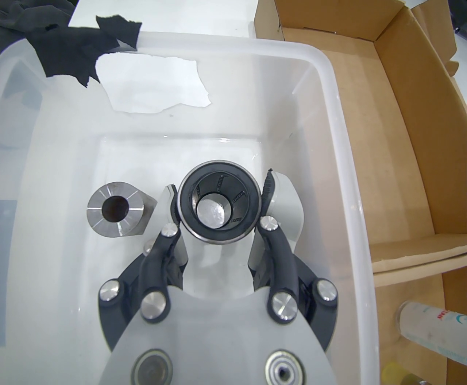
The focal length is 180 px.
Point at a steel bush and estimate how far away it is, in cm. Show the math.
Pixel: (116, 210)
Edges: (107, 236), (130, 185)
Apparent size = √((130 - 107)² + (236 - 185)²) = 56 px
Actual size ≈ 3.7 cm
Distance from the camera = focal length · actual size / apparent size = 180 · 3.7 / 56 = 11.9 cm
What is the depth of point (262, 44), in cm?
10.1
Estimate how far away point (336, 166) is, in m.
0.090
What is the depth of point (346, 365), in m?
0.076
